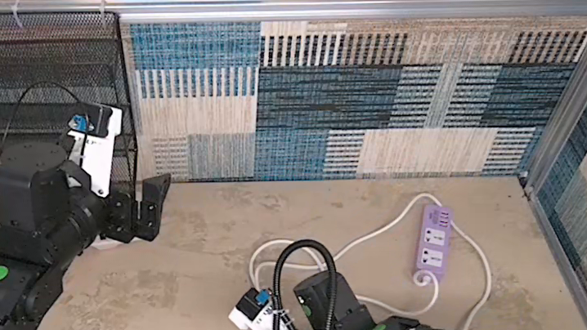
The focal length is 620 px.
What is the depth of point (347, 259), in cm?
111.1
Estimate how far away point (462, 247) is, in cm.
113.0
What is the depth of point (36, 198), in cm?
53.2
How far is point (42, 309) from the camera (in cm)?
54.4
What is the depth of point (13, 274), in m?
0.526
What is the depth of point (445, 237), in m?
1.113
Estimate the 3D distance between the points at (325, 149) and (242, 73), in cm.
24.2
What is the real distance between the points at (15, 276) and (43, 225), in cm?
5.6
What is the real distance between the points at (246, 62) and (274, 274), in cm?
43.5
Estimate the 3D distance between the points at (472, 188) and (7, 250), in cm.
98.9
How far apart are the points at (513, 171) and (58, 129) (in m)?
0.907
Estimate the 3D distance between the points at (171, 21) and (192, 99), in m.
0.160
